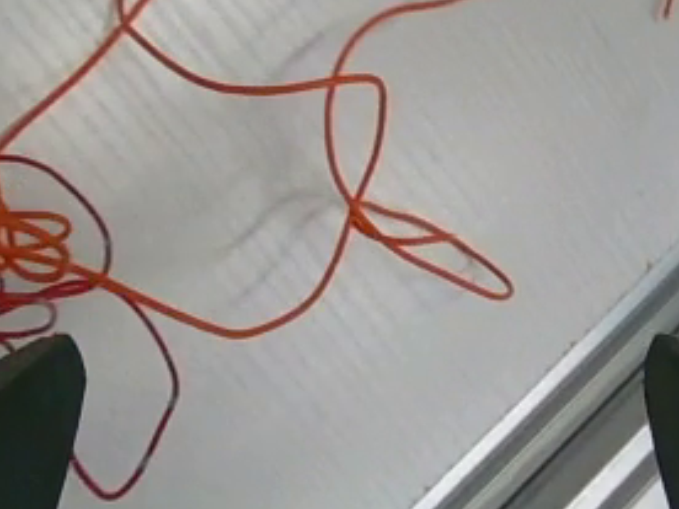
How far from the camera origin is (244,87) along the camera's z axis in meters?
0.252

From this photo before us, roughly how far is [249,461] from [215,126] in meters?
0.091

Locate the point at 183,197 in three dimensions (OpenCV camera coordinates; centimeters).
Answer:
(-4.0, -1.5, 24.9)

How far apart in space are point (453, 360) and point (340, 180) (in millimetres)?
65

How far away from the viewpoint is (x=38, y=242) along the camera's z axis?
0.233 m

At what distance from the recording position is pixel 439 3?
0.885 ft

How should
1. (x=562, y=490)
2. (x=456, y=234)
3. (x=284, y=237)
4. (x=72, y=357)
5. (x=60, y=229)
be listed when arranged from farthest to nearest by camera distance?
1. (x=562, y=490)
2. (x=456, y=234)
3. (x=284, y=237)
4. (x=60, y=229)
5. (x=72, y=357)

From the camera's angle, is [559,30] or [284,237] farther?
[559,30]

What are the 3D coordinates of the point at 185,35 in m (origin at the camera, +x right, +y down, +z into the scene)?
(-0.039, -0.055, 0.244)

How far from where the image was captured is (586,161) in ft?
0.968

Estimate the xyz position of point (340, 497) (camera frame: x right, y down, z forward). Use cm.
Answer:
(0.0, 7.0, 27.7)

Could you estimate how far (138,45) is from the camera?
0.240 metres

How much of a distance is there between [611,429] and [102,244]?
0.174m

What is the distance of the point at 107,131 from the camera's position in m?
0.240

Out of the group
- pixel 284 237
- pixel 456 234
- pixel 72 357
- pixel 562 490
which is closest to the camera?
pixel 72 357

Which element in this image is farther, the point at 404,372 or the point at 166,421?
the point at 404,372

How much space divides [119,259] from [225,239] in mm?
28

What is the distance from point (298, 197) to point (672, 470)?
0.476 ft

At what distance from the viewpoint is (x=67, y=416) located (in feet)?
0.482

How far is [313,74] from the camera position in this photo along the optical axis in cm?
25.9

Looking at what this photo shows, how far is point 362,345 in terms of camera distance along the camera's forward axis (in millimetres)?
274

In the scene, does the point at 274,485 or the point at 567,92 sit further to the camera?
the point at 567,92

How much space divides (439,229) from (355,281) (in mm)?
29
